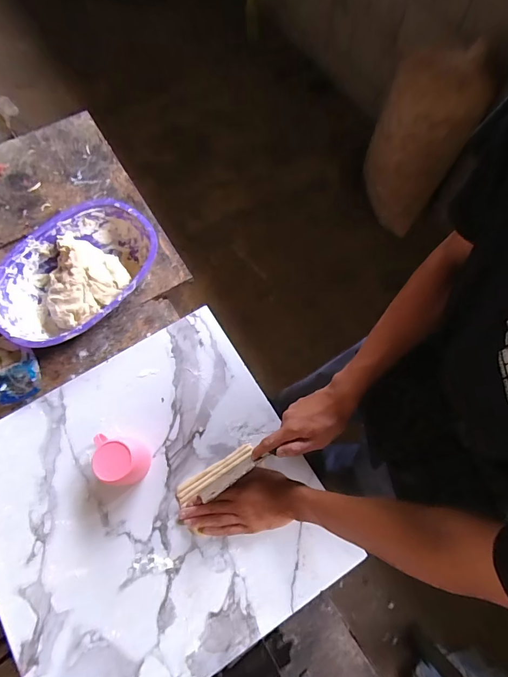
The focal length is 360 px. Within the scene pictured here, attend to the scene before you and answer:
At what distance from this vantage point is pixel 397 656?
111.7 cm

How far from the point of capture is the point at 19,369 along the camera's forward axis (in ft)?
2.071

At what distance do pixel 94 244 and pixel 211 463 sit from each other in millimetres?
485

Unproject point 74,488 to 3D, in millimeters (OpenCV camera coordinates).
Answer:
(-285, 239, 569)

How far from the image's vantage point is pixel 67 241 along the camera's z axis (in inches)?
26.21

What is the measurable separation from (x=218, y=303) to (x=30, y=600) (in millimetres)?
1226

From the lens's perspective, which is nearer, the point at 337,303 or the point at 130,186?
the point at 130,186

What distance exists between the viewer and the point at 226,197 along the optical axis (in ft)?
5.897

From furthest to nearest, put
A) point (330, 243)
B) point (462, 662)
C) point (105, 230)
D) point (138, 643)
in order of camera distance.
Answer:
1. point (330, 243)
2. point (462, 662)
3. point (105, 230)
4. point (138, 643)

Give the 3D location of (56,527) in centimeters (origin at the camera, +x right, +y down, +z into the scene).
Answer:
(-30.3, 29.2, 54.9)

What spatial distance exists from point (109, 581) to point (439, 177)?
171.5cm

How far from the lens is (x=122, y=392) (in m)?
0.623

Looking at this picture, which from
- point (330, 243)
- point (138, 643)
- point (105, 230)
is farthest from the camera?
point (330, 243)

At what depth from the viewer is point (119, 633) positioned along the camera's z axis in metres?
0.503

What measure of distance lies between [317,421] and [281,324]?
3.628 ft

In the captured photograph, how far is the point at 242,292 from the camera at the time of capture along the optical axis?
62.76 inches

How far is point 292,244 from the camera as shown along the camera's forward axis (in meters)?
1.909

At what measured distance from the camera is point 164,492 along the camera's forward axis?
566mm

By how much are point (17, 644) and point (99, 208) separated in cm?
70.9

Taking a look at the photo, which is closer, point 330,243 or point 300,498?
point 300,498

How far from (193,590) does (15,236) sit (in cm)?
73.2

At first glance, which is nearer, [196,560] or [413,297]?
[413,297]

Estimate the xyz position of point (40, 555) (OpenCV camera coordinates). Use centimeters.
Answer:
(-32.0, 32.7, 53.6)
